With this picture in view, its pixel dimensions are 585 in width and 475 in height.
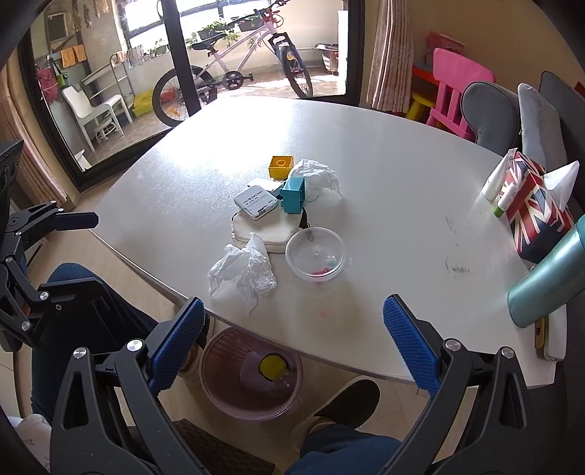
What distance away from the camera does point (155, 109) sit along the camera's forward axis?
122.9cm

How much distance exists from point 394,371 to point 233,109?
635 mm

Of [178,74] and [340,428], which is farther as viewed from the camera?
[178,74]

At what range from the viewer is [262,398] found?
18.85 inches

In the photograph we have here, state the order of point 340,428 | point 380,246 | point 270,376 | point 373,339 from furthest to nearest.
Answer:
point 270,376
point 340,428
point 380,246
point 373,339

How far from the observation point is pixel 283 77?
207.6 cm

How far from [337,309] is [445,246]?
0.537 ft

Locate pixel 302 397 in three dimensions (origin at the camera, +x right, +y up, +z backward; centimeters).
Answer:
(2.8, -44.2, -50.3)

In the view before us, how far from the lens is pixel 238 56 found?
1.170 meters

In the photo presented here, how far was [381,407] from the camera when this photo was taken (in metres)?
0.455

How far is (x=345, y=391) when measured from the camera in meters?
0.471

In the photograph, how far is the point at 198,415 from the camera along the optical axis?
1.510 feet

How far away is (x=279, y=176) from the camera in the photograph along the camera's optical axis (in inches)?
12.42

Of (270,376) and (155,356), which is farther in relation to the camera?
(270,376)

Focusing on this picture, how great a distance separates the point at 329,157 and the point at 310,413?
62.4 centimetres

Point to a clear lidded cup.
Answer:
(315,253)

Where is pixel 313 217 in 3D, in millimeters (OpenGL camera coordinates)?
(26, 24, -277)

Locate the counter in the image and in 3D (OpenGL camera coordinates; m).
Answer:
(383, 189), at (0.131, 0.069, -0.301)
